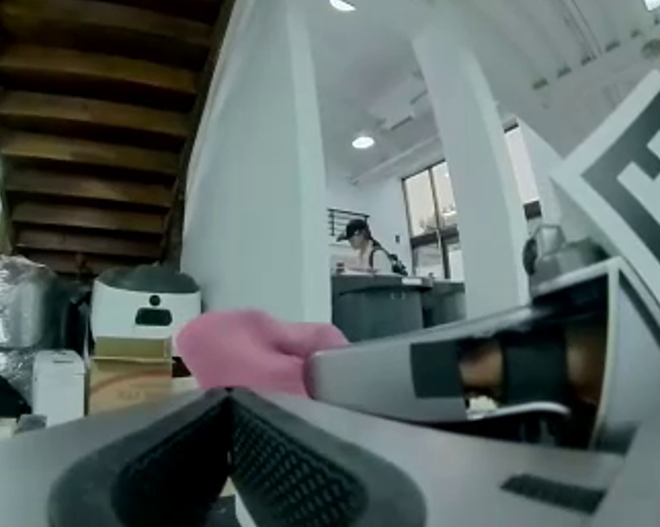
Relative to the camera, the spot at pixel [369, 76] sits at a depth of 5.3 m.
The estimated depth of the spot at pixel [367, 115] from the camera is 6.3 m.
Ranking the spot at pixel [267, 261] and the spot at pixel [62, 265] by depth, the farther comes out as the spot at pixel [62, 265].
The estimated distance from the spot at pixel [369, 76] to the spot at pixel [267, 261] is 5.5 m.
